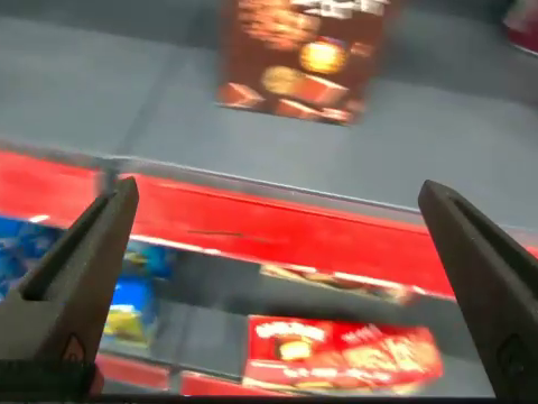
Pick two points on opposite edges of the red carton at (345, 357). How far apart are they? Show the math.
Real size ≈ 23.0 cm
Opposite edges: (247, 351), (442, 364)
Size in the image = sqrt((442 - 247)^2 + (364 - 351)^2) = 195 px
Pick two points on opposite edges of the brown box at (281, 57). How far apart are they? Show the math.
Real size ≈ 8.9 cm
Opposite edges: (222, 55), (376, 62)
Size in the image = sqrt((376 - 222)^2 + (62 - 55)^2) = 154 px
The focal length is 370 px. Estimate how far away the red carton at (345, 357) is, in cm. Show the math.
Depth = focal length * real size / size in the image = 370 * 23.0 / 195 = 43.6 cm
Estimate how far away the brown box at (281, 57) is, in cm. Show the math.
Depth = focal length * real size / size in the image = 370 * 8.9 / 154 = 21.4 cm
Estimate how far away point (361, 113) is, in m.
0.248
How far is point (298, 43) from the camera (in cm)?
20.3
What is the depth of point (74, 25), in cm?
29.7
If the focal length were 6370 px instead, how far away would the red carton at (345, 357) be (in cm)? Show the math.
Depth = focal length * real size / size in the image = 6370 * 23.0 / 195 = 751.3 cm
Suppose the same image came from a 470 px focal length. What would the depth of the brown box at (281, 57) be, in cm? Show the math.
Depth = focal length * real size / size in the image = 470 * 8.9 / 154 = 27.2 cm
